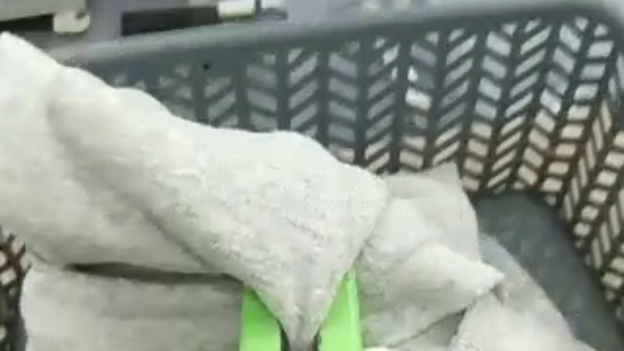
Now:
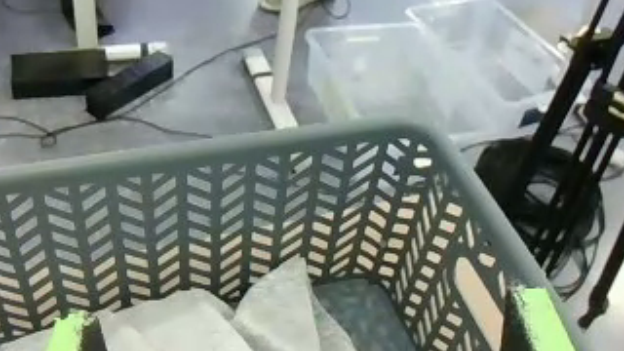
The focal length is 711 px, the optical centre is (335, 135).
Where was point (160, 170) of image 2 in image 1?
[299, 45]
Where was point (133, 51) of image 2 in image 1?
[247, 7]
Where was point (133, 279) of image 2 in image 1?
hidden
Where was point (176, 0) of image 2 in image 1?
out of view
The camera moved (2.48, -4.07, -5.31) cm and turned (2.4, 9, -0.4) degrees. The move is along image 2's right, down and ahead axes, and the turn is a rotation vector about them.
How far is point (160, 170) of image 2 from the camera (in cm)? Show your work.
Match in image 1: (299, 45)
Lens distortion: small
Corrected for the turn = (299, 45) rotated by (-2.4, -9, 0.4) degrees = (186, 73)
Disparity in y = 73 - 170 = -97 px
Pixels from centre = 73 - 135 = -62 px
Depth = (focal length × move down - pixels from centre × move ahead) / disparity = (711 × (-4.07) - (-62) × (-5.31)) / (-97) = (-2893.77 - 329.22) / (-97) = -3222.99 / (-97) = 33.2 cm
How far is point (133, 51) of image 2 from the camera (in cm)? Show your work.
Match in image 1: (247, 7)
Lens distortion: too large to triangulate
Depth ≈ 202.1 cm
